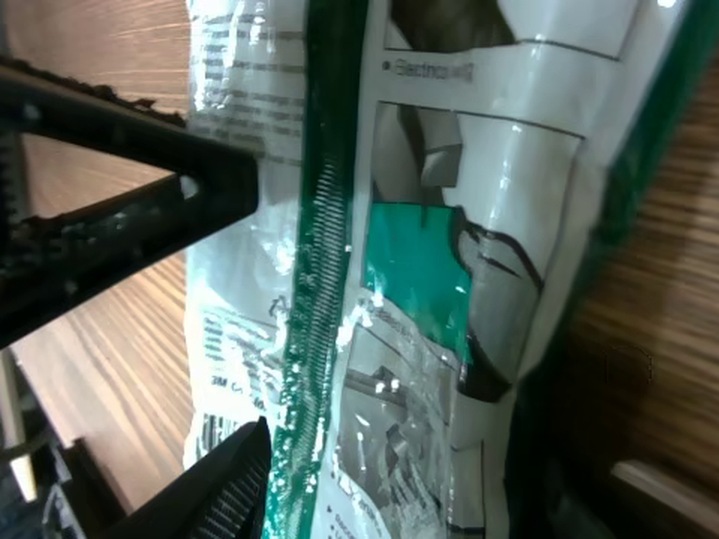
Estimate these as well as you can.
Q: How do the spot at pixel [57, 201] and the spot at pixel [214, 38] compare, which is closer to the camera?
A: spot at pixel [214, 38]
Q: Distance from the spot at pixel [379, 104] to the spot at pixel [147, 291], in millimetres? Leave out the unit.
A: 194
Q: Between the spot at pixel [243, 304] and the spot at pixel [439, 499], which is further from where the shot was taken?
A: spot at pixel [243, 304]
